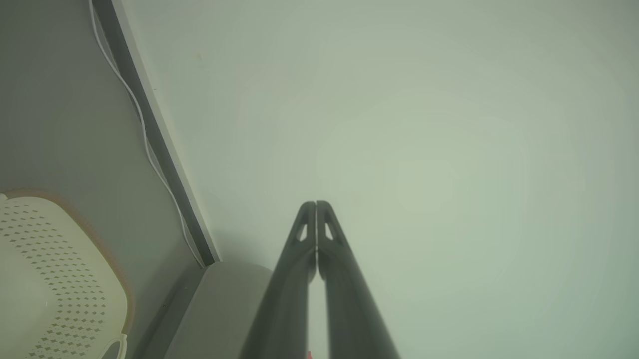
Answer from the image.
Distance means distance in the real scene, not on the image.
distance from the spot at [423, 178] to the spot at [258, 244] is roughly 59.3 cm
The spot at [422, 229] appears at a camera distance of 78.4 cm.
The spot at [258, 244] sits 87.6 cm from the camera.
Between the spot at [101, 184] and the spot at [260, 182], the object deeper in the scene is the spot at [260, 182].
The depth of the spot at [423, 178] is 69.3 cm.
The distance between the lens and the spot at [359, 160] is 67.8 cm.
